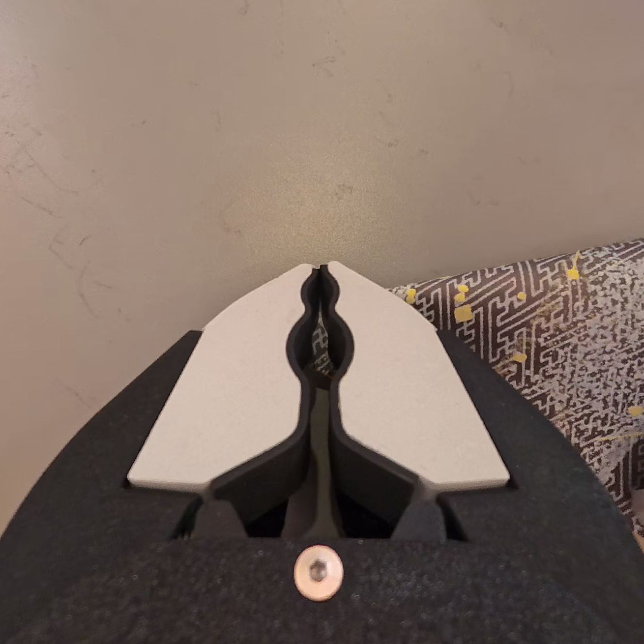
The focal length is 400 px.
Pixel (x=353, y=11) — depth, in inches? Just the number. 6.3
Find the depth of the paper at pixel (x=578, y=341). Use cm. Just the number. 11.7
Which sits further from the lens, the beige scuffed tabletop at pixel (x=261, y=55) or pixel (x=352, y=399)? beige scuffed tabletop at pixel (x=261, y=55)
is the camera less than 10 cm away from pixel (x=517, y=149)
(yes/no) No
